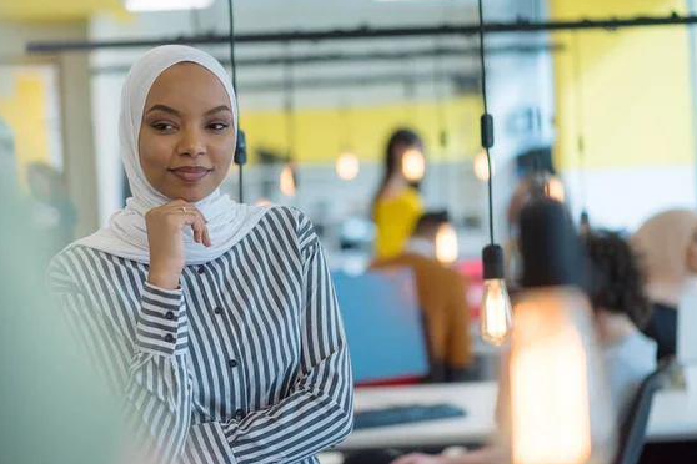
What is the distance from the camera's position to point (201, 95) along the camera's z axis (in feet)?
4.78

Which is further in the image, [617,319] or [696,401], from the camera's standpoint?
[696,401]

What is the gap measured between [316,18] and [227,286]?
35.4 feet

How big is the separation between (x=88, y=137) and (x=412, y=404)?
743 cm

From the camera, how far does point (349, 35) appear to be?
3.57 meters

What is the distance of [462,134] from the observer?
15.9 meters

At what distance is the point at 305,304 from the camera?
1565 mm

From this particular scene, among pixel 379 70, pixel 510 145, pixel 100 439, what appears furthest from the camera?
pixel 379 70

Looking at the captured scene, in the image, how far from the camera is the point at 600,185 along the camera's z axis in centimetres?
920

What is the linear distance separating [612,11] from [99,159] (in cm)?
511

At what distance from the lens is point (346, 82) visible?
468 inches

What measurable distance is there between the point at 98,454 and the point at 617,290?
2785 mm

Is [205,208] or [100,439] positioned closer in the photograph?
[100,439]

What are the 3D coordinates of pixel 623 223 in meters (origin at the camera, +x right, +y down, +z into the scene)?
(2.32, -0.07, 8.93)

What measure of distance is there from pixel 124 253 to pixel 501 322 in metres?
1.27

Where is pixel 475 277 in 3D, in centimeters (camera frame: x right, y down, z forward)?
(110, 39, 917)

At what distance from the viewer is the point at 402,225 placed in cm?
706

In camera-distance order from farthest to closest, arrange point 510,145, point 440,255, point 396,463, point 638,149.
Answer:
1. point 510,145
2. point 638,149
3. point 440,255
4. point 396,463

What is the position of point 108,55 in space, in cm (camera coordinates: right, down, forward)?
(-265, -195, 1168)

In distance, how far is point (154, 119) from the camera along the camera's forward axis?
57.1 inches

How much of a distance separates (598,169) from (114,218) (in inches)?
313

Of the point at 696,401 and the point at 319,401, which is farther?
the point at 696,401

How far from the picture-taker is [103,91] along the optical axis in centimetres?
1111
